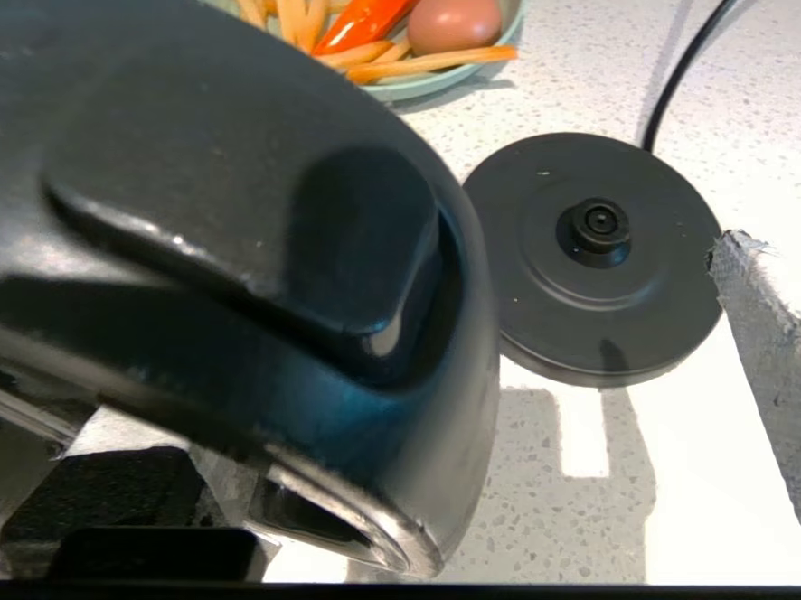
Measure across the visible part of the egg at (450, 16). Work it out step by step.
Real size ≈ 5.6 cm
Edge pixels: (406, 23), (501, 10)
Size in pixels = √((501 − 406)² + (23 − 10)²) = 96 px
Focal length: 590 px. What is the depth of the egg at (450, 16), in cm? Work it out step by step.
Depth = focal length × real size / size in pixels = 590 × 5.6 / 96 = 34.4 cm
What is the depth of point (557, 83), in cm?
35.7
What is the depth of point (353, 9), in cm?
33.6
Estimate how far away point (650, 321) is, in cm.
26.9
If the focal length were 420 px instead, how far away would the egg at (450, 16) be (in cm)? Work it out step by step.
Depth = focal length × real size / size in pixels = 420 × 5.6 / 96 = 24.5 cm
